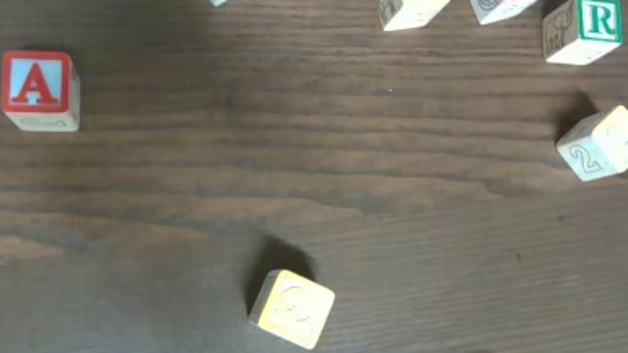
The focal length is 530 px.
Q1. Depth of pixel <246, 244> from the viewer, in centimetres?
A1. 28.1 centimeters

Q2. What is the depth value of pixel <277, 235>, in centimetres?
A2. 28.7 centimeters

Q3. I want to know how far pixel <335, 93> is from the camera. Report lengths in centimetres.
A3. 31.2 centimeters

Q4. Please determine how far apart pixel <335, 93> and pixel <438, 207> are. Report lengths in centimetres.
A4. 8.9 centimeters

